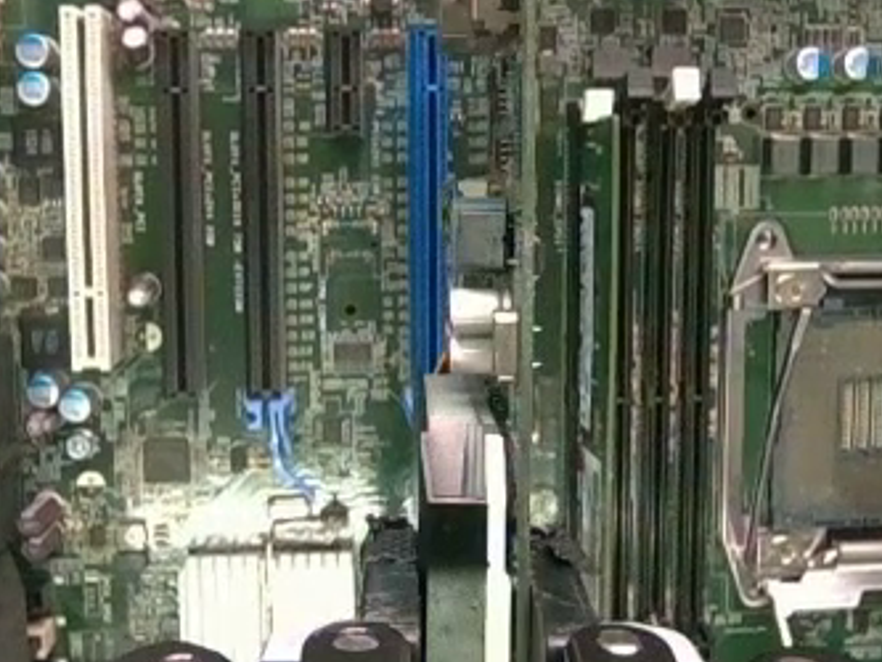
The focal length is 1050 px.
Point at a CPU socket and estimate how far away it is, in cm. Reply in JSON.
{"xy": [872, 475], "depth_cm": 27.5}
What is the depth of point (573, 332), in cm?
26.6
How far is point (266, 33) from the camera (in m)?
0.250
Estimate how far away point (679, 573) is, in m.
0.274
